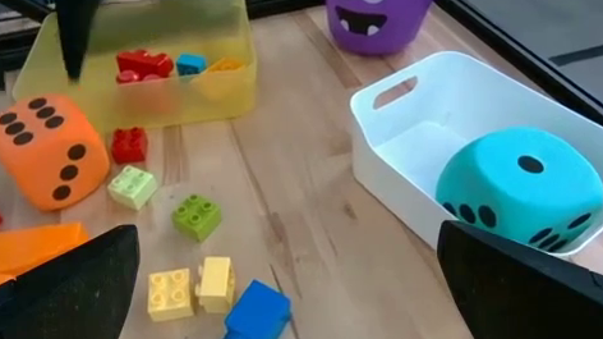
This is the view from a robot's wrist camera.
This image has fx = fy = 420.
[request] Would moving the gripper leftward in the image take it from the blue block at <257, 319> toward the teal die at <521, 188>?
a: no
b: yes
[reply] a: no
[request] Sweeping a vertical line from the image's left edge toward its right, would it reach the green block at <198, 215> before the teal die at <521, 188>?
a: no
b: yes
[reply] b: yes
